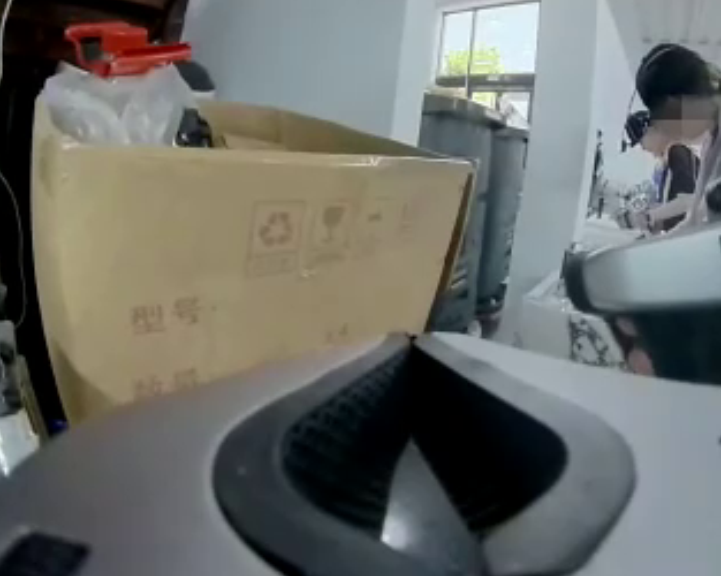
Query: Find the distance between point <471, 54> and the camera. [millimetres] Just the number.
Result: 3904
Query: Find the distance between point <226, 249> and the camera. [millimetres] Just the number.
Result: 288
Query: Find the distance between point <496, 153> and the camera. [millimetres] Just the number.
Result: 1276
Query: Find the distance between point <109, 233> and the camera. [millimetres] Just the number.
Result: 223
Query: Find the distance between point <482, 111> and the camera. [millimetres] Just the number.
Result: 956
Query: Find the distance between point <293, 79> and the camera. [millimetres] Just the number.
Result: 862
